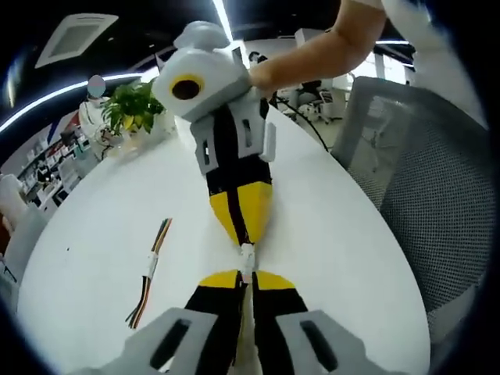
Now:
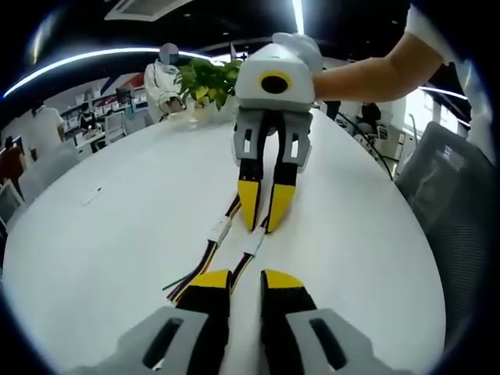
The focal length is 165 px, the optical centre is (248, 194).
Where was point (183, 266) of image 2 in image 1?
[136, 298]
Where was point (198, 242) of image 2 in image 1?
[141, 276]
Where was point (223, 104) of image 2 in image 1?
[152, 125]
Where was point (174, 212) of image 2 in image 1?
[123, 254]
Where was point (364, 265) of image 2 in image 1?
[285, 264]
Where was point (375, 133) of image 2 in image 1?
[319, 99]
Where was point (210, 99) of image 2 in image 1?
[138, 125]
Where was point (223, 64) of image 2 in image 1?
[142, 86]
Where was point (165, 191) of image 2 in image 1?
[114, 235]
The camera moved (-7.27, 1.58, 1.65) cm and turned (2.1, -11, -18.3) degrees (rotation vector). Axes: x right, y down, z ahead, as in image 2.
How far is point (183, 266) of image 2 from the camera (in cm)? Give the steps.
Match in image 1: (136, 298)
Lens distortion: too large to triangulate
Estimated depth ≈ 12.9 cm
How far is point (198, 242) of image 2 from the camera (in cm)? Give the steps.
Match in image 1: (141, 276)
Lens distortion: too large to triangulate
Estimated depth ≈ 15.2 cm
